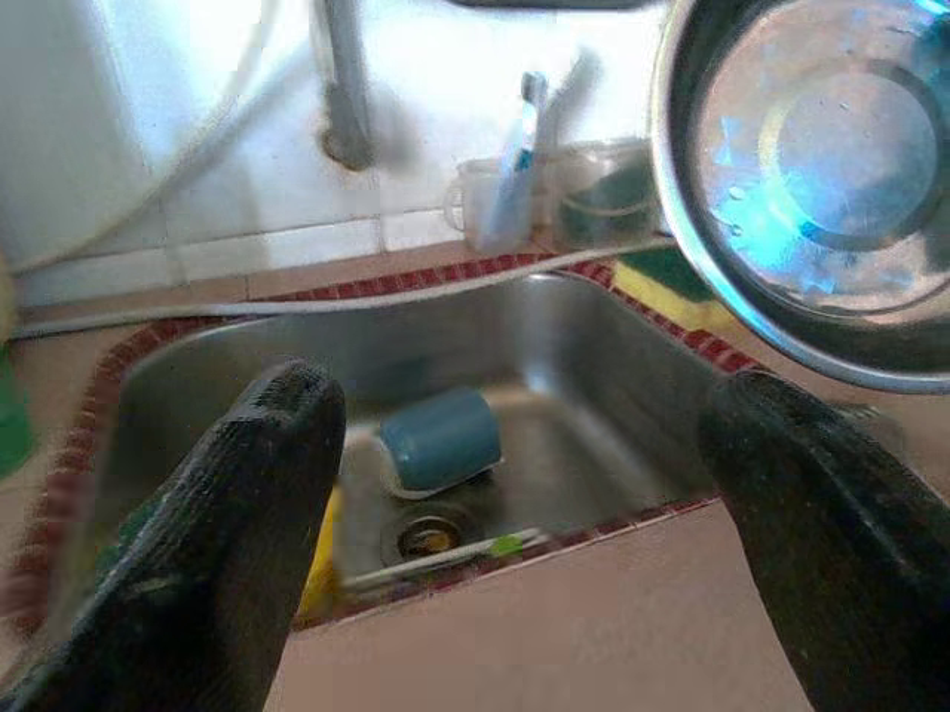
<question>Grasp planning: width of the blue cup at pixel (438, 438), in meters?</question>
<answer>~0.092m</answer>
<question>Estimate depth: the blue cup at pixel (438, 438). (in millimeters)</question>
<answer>~484mm</answer>
